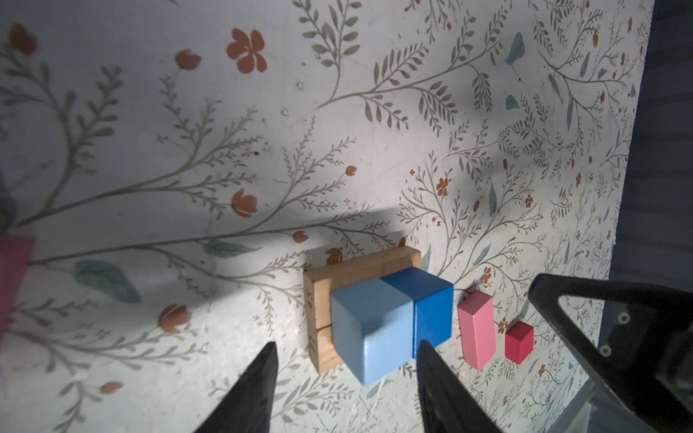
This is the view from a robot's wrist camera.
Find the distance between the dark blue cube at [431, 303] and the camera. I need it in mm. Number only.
122
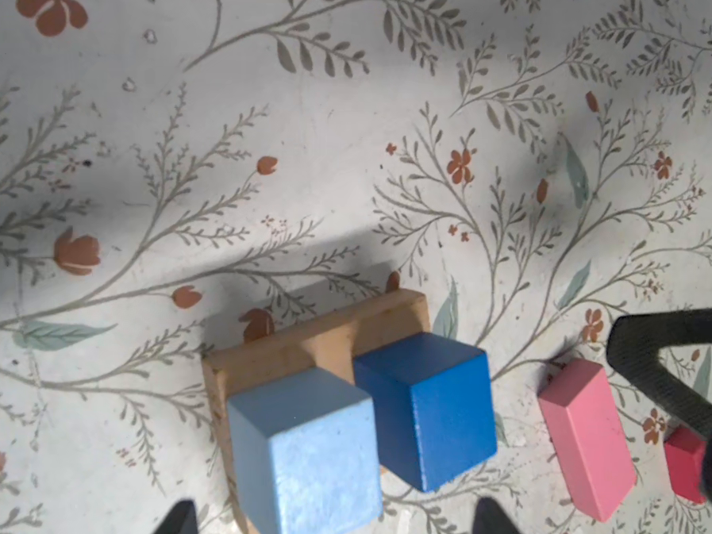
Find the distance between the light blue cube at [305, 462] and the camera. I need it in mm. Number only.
131
